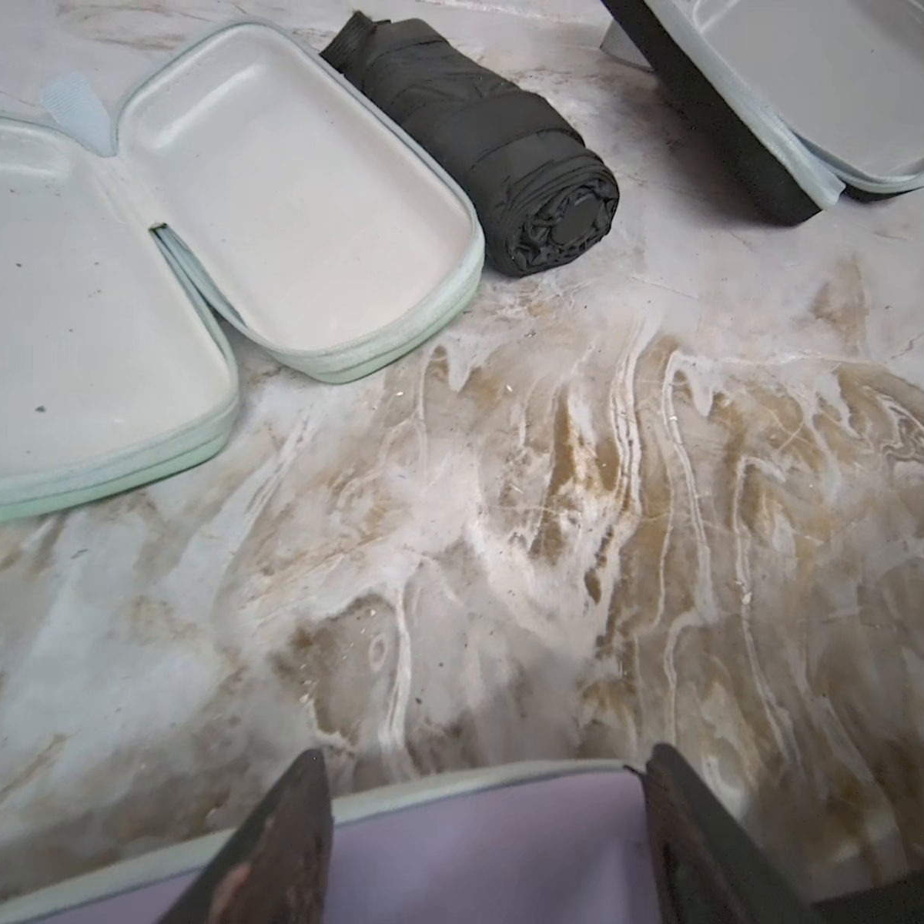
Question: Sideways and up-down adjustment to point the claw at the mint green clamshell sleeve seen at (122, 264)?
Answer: Left: 0.134 metres, then up: 0.069 metres

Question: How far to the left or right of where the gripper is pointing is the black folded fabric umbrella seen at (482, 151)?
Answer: Left: 0.004 metres

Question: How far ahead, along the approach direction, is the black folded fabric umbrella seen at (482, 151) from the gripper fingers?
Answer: 0.165 metres

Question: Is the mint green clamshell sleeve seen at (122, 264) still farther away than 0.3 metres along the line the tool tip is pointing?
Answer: No

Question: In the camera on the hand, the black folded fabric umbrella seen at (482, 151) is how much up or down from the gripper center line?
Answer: Up: 0.104 metres

